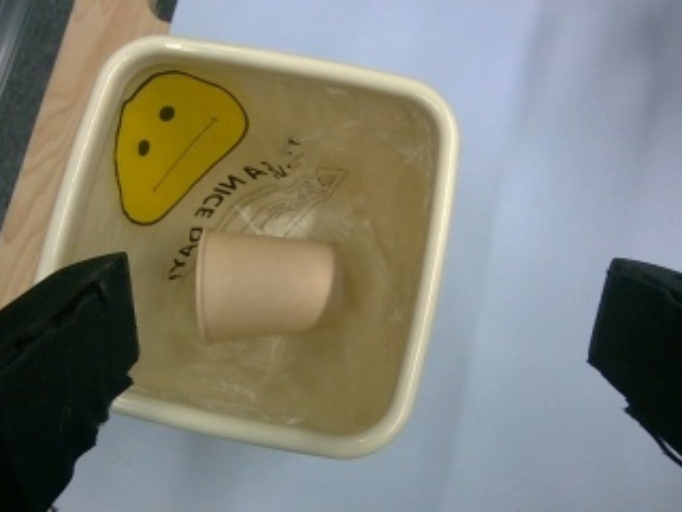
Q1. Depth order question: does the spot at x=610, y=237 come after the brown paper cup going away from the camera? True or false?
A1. true

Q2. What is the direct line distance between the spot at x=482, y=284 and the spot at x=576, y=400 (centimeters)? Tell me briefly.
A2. They're about 9.8 cm apart.

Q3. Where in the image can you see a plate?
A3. I don't see the plate anywhere in the frame.

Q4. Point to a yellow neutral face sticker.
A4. x=171, y=146

